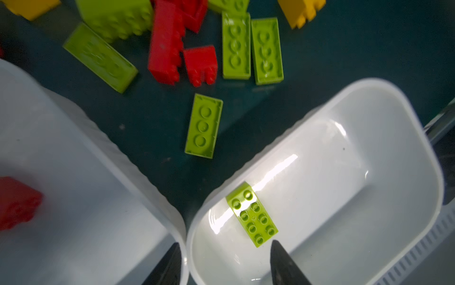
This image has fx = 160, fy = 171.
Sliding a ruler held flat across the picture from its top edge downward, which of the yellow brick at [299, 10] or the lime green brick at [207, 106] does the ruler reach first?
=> The yellow brick.
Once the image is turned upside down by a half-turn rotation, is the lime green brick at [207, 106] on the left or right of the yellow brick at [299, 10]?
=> Right.
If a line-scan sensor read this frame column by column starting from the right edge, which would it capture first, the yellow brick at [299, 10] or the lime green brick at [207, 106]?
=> The yellow brick.
